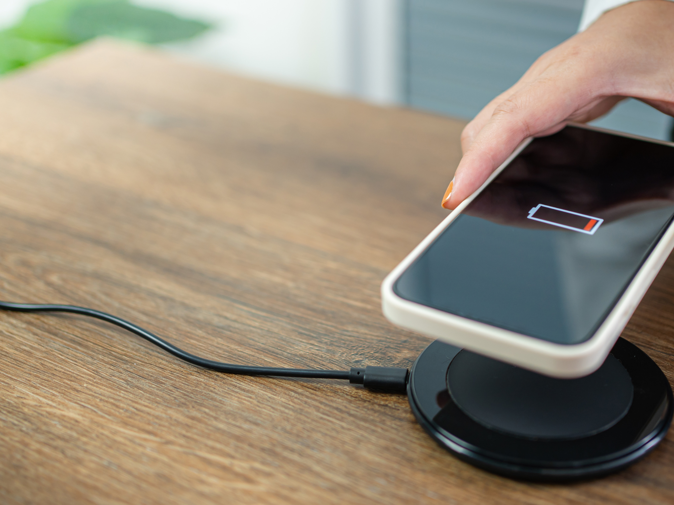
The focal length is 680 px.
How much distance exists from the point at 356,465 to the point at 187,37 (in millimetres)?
1555

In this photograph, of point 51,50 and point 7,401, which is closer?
point 7,401

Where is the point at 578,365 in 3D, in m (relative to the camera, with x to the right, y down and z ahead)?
(0.10, 0.05, 0.29)

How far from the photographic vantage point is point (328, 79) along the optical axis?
5.91ft

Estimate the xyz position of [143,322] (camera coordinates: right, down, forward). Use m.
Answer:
(-0.13, 0.05, 0.47)

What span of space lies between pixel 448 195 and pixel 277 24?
1551mm

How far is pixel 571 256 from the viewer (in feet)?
1.20

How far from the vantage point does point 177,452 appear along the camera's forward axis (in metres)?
0.36

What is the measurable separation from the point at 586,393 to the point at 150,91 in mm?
635

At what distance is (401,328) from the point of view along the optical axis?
454 mm

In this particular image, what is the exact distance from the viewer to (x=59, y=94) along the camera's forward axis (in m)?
0.81

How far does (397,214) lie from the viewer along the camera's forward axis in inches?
22.9

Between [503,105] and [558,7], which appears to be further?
[558,7]

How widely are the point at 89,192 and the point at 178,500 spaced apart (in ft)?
1.20

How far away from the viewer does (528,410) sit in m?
0.35

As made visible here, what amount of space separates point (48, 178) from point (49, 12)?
134 centimetres

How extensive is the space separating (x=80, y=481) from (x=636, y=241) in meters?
0.32

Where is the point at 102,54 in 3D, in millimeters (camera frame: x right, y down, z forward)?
(-305, -258, 909)

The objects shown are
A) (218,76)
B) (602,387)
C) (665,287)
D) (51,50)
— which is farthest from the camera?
(51,50)

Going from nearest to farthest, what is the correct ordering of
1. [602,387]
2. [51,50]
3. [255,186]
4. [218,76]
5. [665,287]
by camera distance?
[602,387]
[665,287]
[255,186]
[218,76]
[51,50]

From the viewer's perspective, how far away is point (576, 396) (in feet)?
1.18

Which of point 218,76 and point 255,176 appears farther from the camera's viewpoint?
point 218,76

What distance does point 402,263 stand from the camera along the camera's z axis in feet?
1.15
